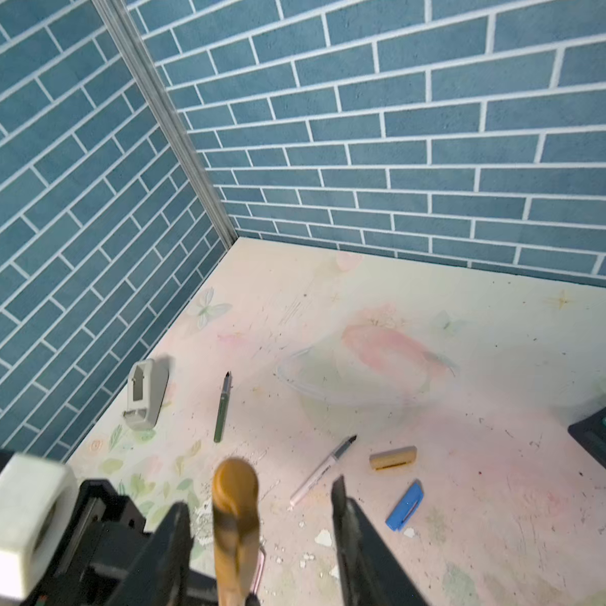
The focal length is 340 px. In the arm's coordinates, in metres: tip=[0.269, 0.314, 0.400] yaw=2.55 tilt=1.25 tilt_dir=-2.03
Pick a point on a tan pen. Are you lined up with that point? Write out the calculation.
Tan pen: at (234, 563)
Where the gripper would land if it went straight down: (254, 517)
Gap right in the image: about -0.012 m
Gap up in the image: about -0.008 m
Image right, in the arm's axes = (cos(yaw), sin(yaw)) = (cos(2.55), sin(2.55)) = (-0.830, 0.558)
Image up, in the arm's axes = (-sin(yaw), cos(yaw)) = (-0.558, -0.830)
Move = gap right * image right + gap up * image up = -0.012 * (-0.830, 0.558) + (-0.008) * (-0.558, -0.830) = (0.014, 0.000) m
Goal = tip + move = (0.269, 0.314) + (0.014, 0.000) = (0.283, 0.314) m
Length of the move = sqrt(0.014^2 + 0.000^2) = 0.014 m
Lined up (within 0.02 m)? 0.014 < 0.02, so yes
